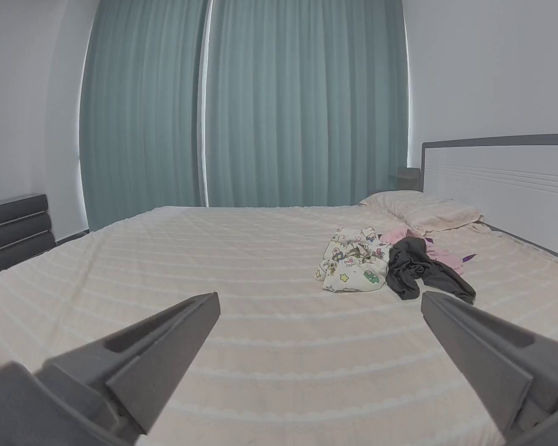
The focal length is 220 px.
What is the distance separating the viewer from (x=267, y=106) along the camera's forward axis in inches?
66.18

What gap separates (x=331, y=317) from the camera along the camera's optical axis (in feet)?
1.561

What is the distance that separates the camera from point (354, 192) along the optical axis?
1838mm

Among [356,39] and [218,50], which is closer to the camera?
[356,39]

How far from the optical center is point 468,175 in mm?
893

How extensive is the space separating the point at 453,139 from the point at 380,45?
3.757ft

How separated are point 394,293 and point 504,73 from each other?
3.547 ft

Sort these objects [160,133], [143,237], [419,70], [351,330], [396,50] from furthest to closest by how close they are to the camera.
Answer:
[160,133] > [396,50] > [419,70] > [143,237] > [351,330]

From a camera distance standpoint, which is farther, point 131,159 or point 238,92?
point 131,159

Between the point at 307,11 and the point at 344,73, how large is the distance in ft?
2.232

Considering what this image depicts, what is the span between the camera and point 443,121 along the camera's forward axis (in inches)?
42.39

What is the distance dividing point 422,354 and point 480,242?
693 millimetres

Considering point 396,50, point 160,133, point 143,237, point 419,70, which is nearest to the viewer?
point 143,237

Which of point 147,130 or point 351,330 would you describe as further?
point 147,130

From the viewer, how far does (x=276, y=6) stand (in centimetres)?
139.3

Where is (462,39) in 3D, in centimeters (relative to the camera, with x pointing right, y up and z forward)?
(101.7, 102.4, 70.4)

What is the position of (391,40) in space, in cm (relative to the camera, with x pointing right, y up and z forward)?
(93.8, 159.0, 136.1)

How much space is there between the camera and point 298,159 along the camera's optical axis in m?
1.786

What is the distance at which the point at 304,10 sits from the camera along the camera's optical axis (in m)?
1.379

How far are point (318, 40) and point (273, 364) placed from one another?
6.905 ft

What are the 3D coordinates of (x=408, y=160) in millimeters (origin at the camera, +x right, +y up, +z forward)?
(1117, 522, 1651)

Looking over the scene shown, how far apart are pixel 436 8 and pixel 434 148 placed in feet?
3.431

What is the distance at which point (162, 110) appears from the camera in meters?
1.777
